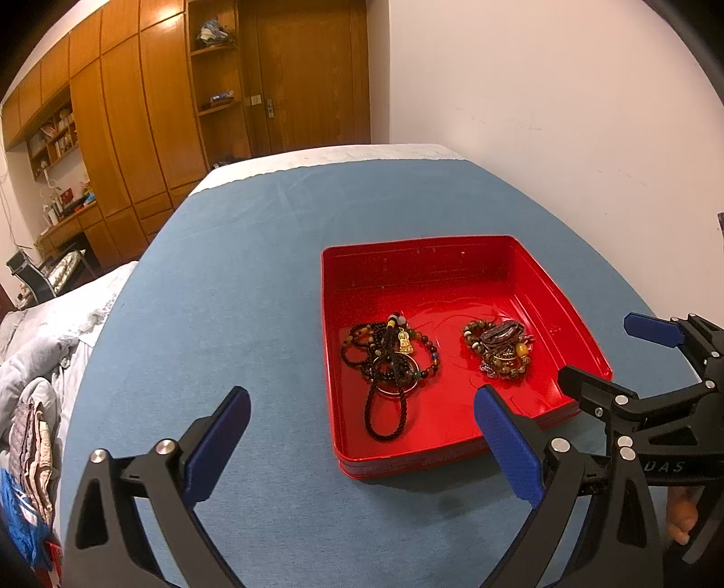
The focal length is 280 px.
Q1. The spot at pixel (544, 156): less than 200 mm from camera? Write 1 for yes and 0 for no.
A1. 0

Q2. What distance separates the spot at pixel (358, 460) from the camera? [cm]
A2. Looks like 14.7 cm.

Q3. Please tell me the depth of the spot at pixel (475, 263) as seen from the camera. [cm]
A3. Somewhere near 34.3 cm.

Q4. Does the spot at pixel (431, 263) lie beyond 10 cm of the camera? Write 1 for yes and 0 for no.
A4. 1

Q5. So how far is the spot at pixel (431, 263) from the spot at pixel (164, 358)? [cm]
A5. The distance is about 35.8 cm.

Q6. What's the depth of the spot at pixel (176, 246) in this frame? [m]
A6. Close to 0.470 m.

